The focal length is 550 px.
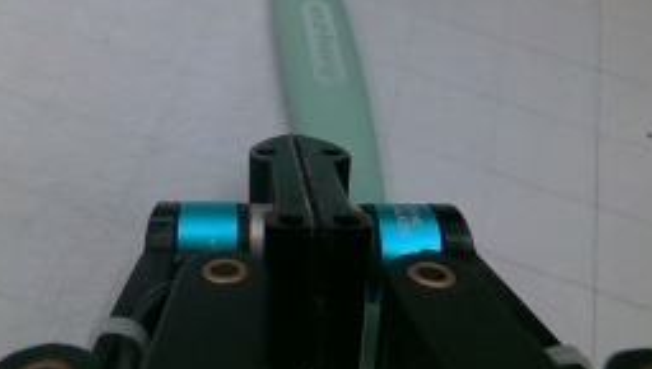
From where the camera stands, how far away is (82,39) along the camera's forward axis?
12.0cm

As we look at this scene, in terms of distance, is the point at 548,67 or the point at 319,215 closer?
the point at 319,215

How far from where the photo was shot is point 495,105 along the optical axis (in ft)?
0.45

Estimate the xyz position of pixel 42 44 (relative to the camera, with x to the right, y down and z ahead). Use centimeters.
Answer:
(-6.5, -3.2, 11.7)

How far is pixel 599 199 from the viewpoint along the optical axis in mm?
133

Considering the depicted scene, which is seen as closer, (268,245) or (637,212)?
(268,245)

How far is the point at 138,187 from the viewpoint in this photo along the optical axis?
0.357 feet

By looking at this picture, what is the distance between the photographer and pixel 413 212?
0.08 meters

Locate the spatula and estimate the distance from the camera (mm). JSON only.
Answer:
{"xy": [327, 69], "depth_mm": 123}

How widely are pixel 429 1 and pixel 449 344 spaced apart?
11.3cm

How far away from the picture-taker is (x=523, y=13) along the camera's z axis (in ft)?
0.51

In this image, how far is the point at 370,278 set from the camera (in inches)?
3.08

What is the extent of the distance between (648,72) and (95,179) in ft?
0.46

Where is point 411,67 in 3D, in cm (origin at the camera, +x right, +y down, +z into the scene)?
(2.0, -2.9, 13.8)

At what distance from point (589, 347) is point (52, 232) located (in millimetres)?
107

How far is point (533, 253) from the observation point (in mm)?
123

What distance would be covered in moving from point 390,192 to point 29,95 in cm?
8.1

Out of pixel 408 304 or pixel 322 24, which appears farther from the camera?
pixel 322 24
